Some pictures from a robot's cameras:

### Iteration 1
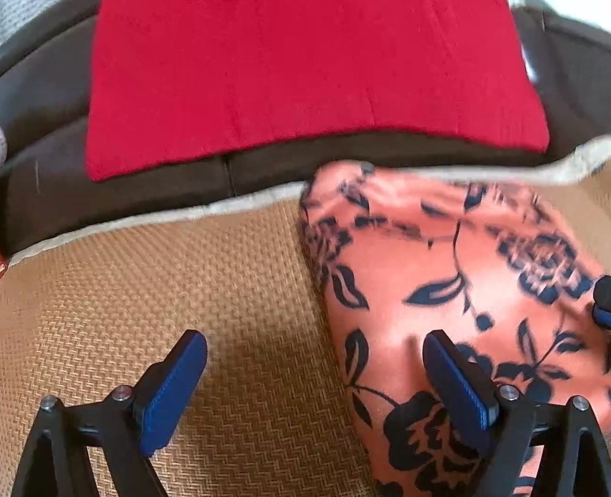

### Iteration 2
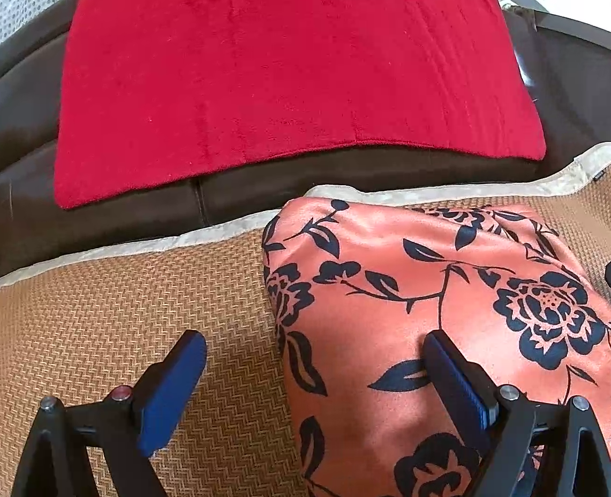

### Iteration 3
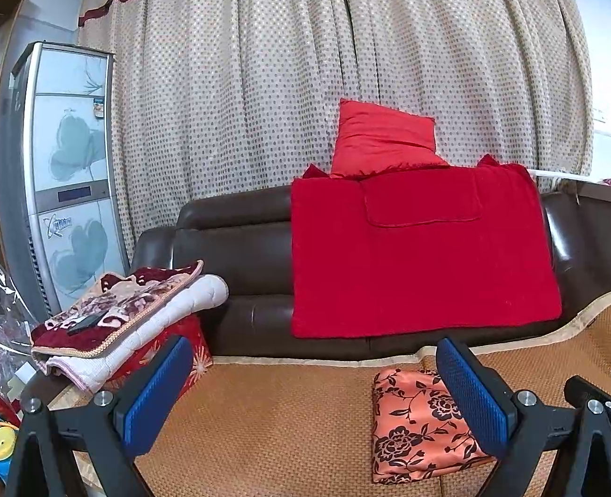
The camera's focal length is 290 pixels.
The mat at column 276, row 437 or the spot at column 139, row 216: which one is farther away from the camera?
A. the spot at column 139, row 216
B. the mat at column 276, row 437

A

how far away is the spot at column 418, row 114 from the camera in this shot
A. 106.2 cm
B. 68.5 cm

A

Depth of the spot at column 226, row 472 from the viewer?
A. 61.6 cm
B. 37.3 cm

B

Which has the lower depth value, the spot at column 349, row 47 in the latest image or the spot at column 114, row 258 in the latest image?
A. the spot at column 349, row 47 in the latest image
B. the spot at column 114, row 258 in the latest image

A

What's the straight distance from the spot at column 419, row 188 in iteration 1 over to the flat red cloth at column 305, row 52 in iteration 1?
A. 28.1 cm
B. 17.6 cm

A

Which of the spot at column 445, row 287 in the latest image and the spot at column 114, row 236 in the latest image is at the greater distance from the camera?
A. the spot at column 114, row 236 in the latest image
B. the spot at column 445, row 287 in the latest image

A

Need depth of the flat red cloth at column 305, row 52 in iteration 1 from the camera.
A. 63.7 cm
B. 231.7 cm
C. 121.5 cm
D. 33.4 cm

D

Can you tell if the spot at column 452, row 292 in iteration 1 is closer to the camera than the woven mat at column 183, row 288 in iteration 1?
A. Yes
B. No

A

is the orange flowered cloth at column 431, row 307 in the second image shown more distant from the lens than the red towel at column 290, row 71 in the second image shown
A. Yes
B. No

B

